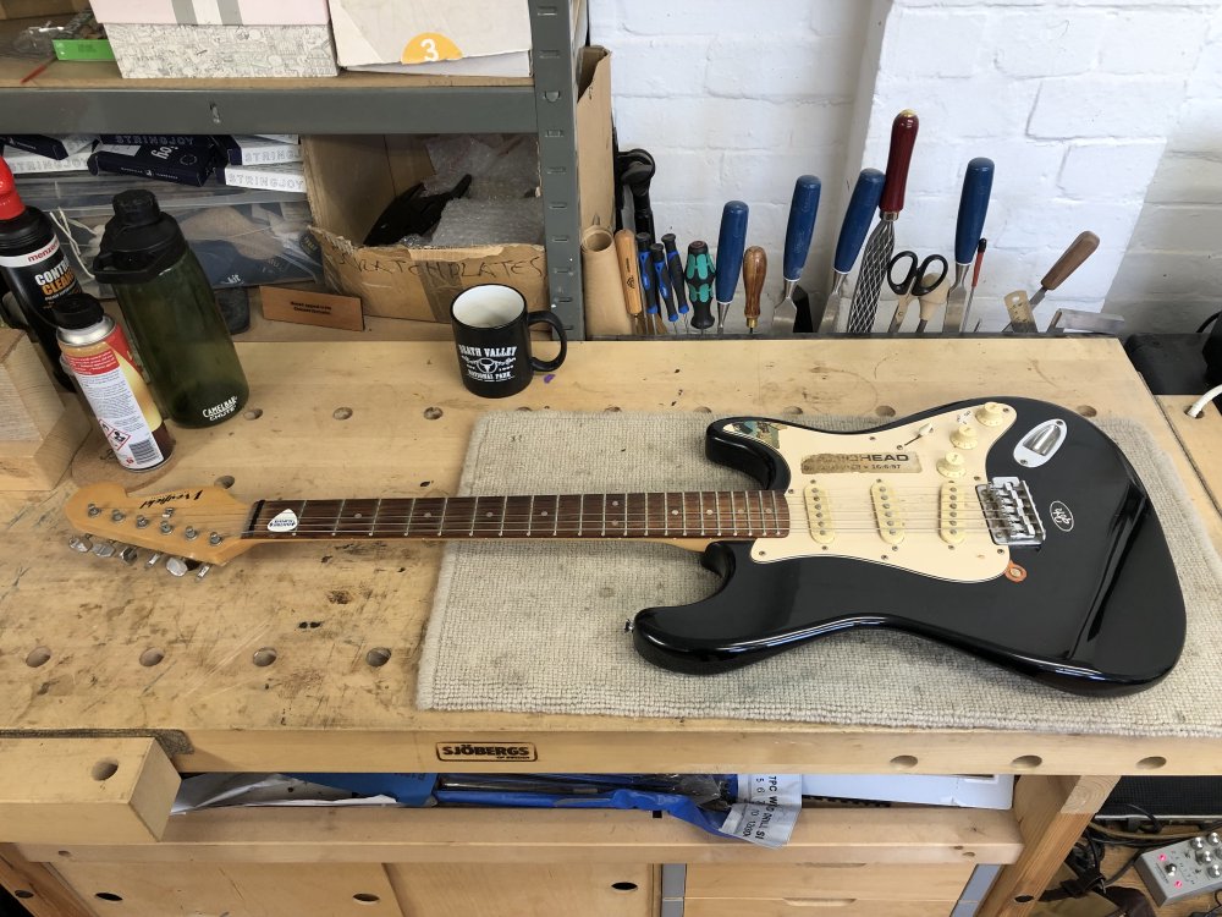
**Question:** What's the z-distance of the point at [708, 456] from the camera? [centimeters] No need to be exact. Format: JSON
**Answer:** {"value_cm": 121}

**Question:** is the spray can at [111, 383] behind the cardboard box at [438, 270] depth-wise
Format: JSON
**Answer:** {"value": false}

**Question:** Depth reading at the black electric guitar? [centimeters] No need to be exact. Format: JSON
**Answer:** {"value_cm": 109}

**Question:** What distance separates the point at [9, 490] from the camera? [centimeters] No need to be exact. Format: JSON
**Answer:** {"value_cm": 120}

